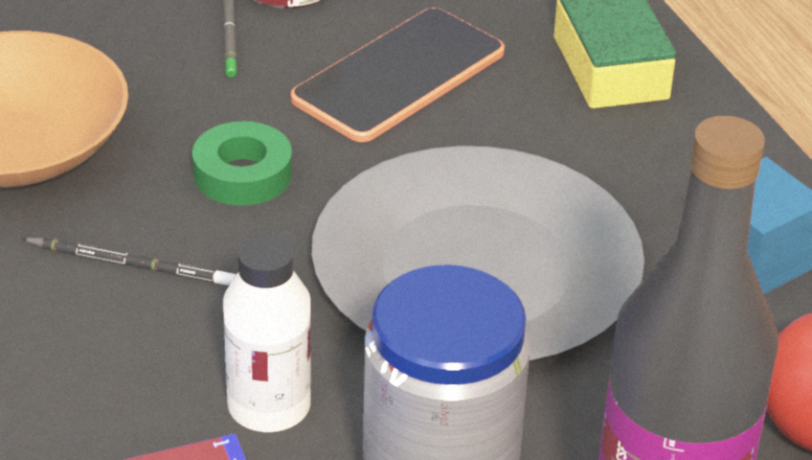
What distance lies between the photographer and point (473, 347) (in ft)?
3.302

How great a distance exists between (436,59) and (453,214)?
16.4 centimetres

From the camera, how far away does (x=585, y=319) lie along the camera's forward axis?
1204 mm

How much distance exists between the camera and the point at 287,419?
114.3cm

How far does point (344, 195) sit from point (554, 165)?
0.140m

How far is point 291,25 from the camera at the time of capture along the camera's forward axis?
1455 millimetres

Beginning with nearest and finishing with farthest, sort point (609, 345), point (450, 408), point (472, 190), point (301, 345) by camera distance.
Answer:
point (450, 408) < point (301, 345) < point (609, 345) < point (472, 190)

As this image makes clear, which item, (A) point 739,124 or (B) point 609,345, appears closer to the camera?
(A) point 739,124

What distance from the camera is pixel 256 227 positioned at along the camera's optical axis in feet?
4.204

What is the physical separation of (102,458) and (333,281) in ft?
0.605

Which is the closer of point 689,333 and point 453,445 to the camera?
point 689,333

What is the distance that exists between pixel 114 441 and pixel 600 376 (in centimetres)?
28.6

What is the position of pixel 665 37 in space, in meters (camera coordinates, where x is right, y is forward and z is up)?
(0.178, 1.384, 0.132)

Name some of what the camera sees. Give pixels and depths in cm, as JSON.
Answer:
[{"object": "jar", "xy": [445, 368], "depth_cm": 99.7}, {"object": "plate", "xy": [486, 229], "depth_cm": 128.0}]

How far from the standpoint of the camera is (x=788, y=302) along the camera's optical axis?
1.241 m

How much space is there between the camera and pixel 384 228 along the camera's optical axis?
4.179 feet

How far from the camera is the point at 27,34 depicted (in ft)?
4.489

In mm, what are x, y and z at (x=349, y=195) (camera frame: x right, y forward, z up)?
(-36, 1282, 22)
